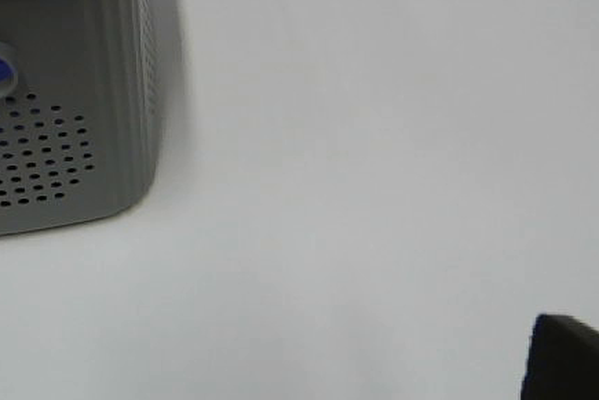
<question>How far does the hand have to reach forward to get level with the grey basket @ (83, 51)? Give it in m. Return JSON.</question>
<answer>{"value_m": 0.235}</answer>
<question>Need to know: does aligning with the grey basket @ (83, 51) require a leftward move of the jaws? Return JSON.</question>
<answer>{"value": true}</answer>
